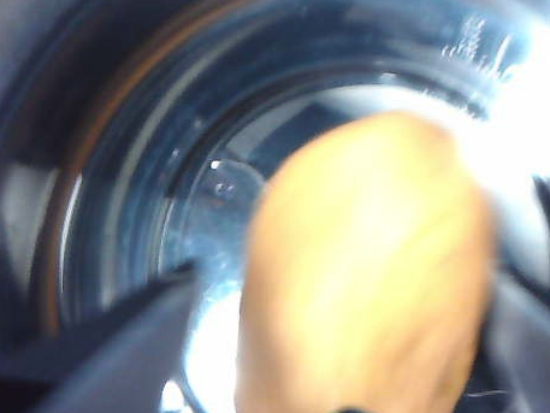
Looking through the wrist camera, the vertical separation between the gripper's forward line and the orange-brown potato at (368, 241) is 2.1 cm up.
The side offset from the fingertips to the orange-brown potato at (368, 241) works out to 0.5 cm to the right.
